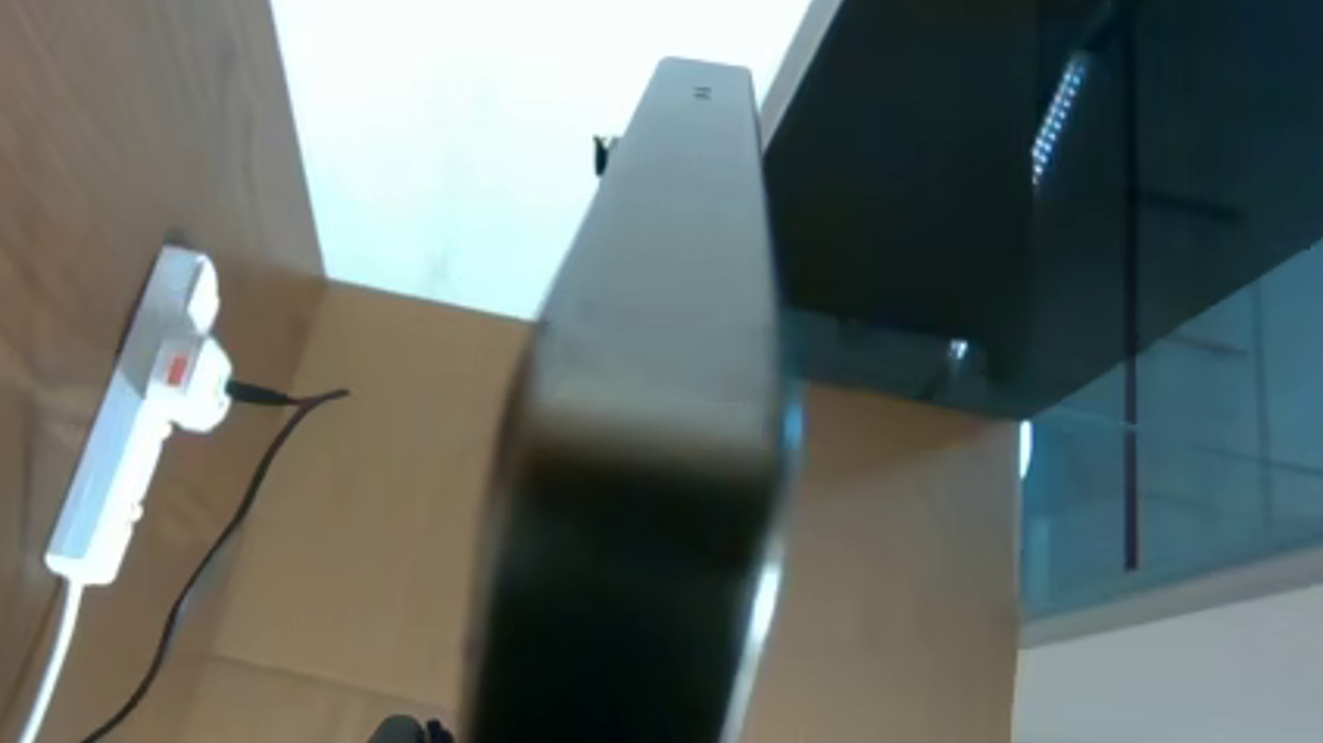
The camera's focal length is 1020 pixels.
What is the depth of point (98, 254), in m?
0.533
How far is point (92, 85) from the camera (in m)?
0.481
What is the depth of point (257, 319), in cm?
87.7
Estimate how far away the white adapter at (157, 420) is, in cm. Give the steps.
Actual span ≈ 20.0 cm
Endpoints: (94, 586), (214, 274)
Apparent span = √((214 − 94)² + (586 − 274)²) = 334 px
Depth = focal length × actual span ÷ apparent span = 1020 × 20.0 ÷ 334 = 61.1 cm
